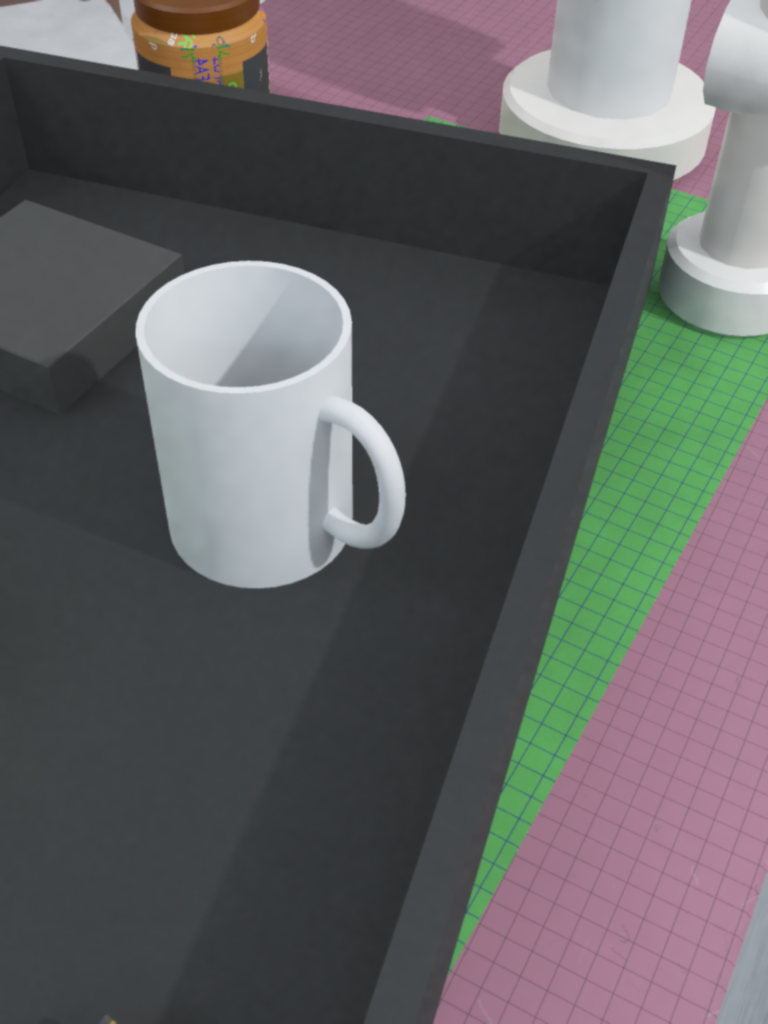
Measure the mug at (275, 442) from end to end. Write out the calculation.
Actual size: about 13.4 cm
Opposite edges: (244, 261), (299, 579)
Apparent size = sqrt((299 - 244)^2 + (579 - 261)^2) = 323 px
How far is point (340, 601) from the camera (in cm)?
49.4
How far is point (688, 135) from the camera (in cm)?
71.3
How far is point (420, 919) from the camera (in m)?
0.324
